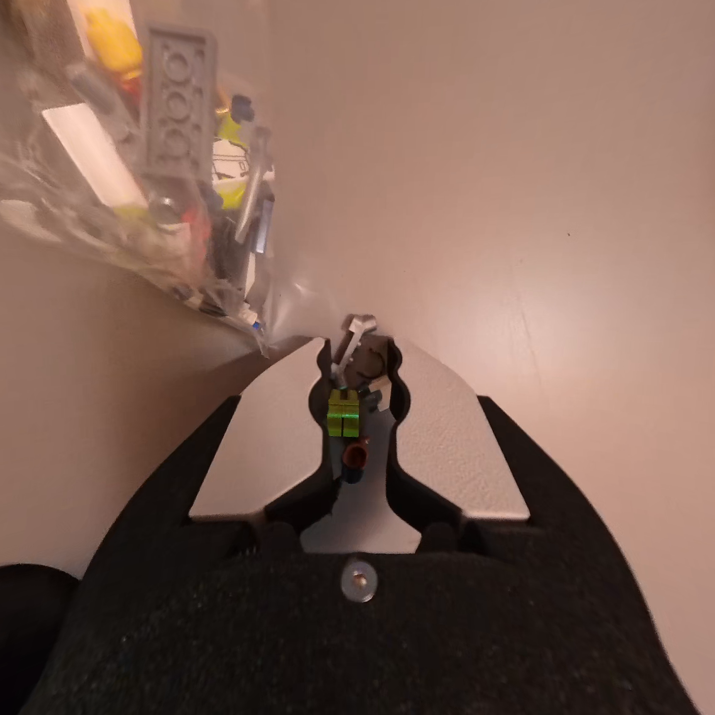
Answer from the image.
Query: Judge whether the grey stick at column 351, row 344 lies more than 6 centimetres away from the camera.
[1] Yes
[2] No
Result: [1]
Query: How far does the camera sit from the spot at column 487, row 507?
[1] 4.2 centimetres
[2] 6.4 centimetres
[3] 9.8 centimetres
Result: [2]
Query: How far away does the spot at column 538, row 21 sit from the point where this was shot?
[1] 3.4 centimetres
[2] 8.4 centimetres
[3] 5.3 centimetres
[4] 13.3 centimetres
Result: [4]
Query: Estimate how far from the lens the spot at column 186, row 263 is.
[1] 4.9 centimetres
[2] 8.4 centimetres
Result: [2]
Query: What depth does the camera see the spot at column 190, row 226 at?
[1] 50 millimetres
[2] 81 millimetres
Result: [2]
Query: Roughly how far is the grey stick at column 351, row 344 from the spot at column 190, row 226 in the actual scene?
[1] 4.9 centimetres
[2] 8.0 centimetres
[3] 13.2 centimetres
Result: [2]
